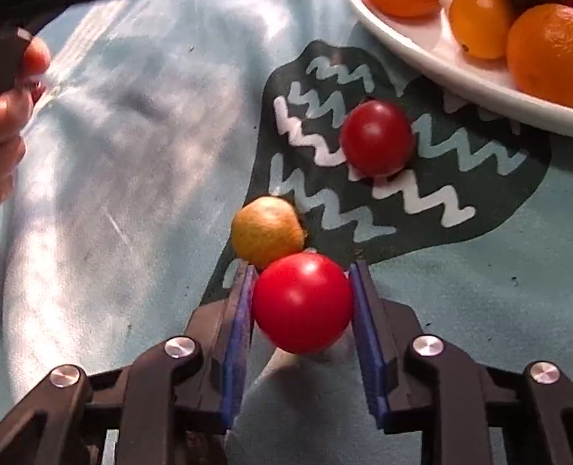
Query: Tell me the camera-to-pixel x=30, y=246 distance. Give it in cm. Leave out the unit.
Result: 18.8
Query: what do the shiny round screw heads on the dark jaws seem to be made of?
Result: metal
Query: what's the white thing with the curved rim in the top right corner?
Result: it's a white dish with some round orange things on it.
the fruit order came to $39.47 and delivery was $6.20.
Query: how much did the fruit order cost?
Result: $39.47
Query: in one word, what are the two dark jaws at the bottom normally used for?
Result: gripping
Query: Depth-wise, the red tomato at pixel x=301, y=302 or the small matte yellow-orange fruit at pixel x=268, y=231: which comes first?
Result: red tomato
